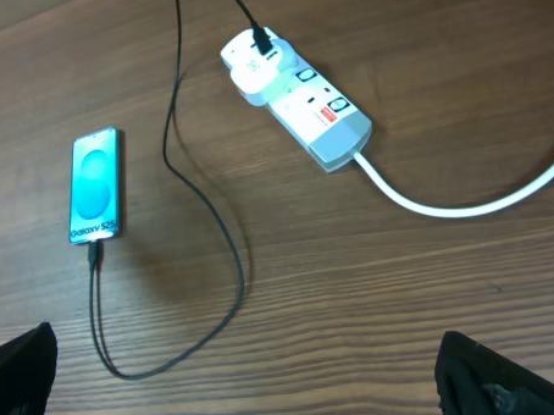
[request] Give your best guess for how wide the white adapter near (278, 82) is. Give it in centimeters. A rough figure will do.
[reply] 7cm
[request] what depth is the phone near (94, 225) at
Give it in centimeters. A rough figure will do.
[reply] 47cm
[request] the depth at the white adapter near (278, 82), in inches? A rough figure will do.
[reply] 16in
